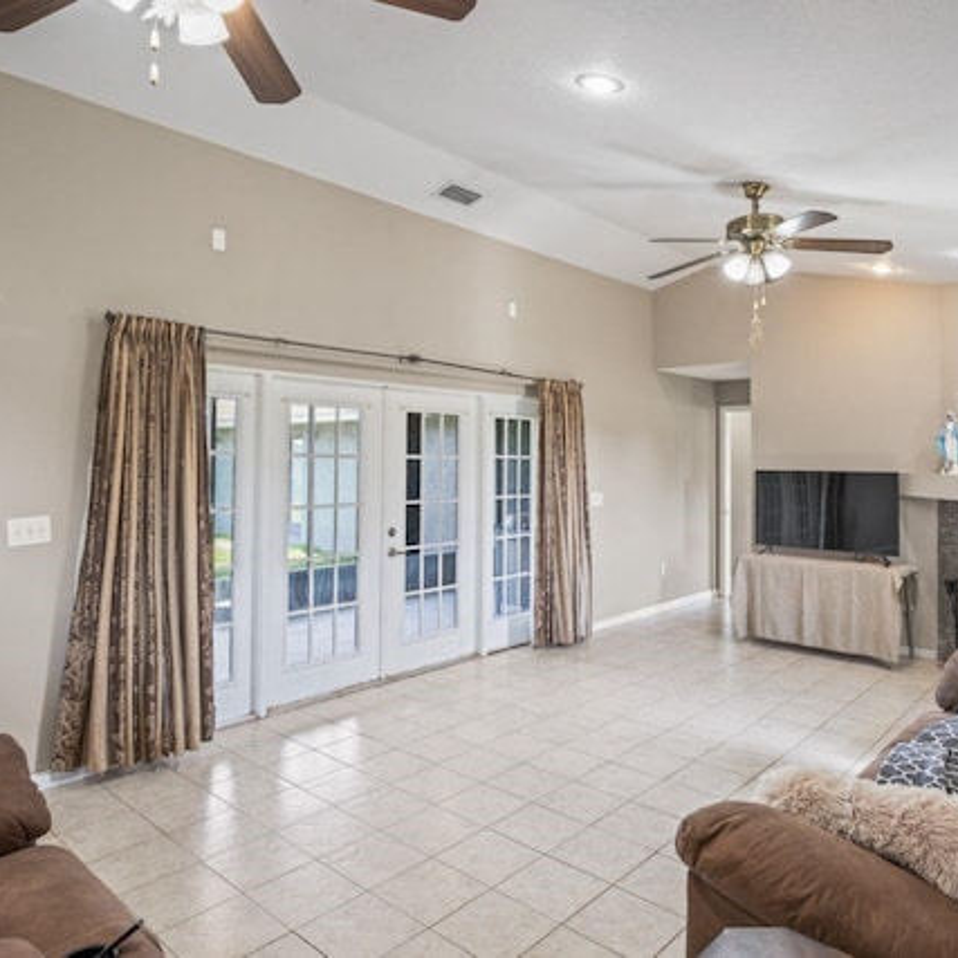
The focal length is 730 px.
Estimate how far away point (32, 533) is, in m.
3.391
